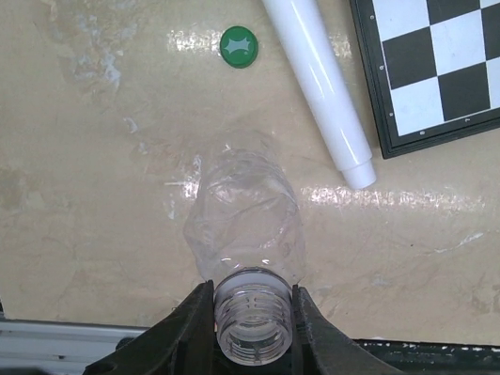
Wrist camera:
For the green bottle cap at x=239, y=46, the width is 0.030 meters.
